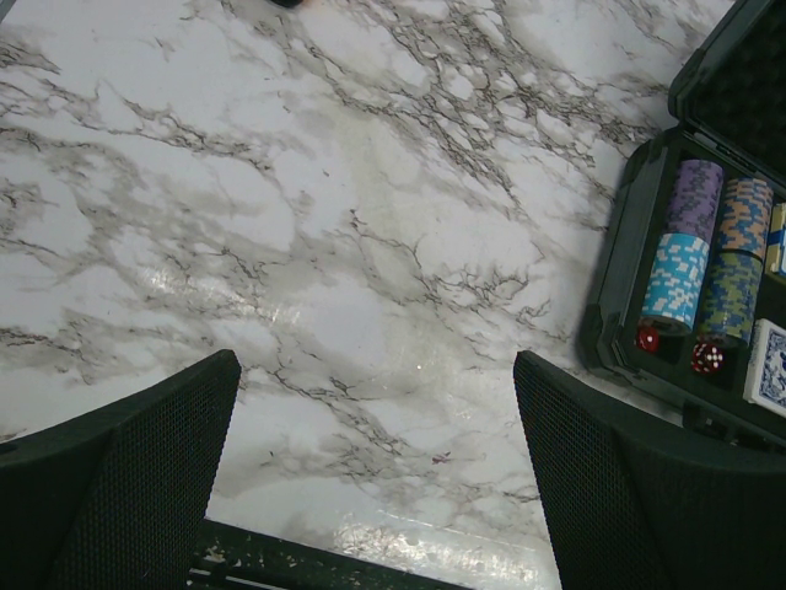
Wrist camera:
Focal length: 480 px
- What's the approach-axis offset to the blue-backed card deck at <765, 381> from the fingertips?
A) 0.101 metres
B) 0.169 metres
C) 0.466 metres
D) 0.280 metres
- A)
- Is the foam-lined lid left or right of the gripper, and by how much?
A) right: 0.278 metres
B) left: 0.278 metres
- A)
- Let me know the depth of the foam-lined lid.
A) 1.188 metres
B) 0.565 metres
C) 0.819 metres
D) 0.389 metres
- D)
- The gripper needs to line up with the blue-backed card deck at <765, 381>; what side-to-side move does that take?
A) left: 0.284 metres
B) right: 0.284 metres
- B)
